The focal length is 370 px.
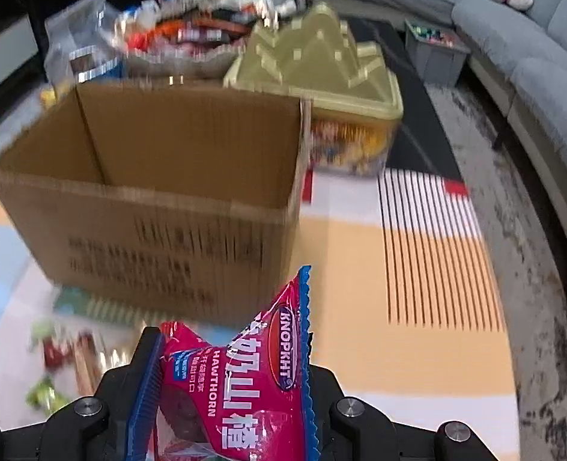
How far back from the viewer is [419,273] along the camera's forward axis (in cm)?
37.1

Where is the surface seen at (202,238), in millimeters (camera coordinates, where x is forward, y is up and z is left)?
(217, -5, 48)

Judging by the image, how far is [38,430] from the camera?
60 mm

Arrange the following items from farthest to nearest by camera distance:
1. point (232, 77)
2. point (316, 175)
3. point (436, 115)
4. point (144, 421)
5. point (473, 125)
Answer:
point (473, 125) > point (436, 115) > point (316, 175) > point (232, 77) > point (144, 421)

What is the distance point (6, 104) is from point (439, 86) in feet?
6.62

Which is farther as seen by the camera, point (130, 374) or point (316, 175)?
point (316, 175)

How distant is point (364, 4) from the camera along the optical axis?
5.143 feet

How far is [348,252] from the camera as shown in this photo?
38.2 centimetres

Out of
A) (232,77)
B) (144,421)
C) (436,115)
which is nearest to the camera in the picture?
(144,421)

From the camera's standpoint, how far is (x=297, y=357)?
0.09 meters

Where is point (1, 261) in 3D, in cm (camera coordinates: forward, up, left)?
(33.5, -3.5, 32.1)

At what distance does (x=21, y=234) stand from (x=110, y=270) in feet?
0.30

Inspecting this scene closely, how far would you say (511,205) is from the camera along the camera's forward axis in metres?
1.05

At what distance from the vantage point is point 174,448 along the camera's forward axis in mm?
95

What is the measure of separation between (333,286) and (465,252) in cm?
17.2

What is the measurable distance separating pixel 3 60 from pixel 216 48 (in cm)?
133.7

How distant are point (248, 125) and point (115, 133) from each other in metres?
0.14

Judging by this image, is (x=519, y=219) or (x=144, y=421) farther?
(x=519, y=219)

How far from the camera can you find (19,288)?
1.038 ft

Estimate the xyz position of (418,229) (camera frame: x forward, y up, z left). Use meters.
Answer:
(0.411, 0.001, -0.158)

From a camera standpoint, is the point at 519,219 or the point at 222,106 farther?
the point at 519,219

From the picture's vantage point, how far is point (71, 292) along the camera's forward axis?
32.1cm

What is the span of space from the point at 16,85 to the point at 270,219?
1809mm
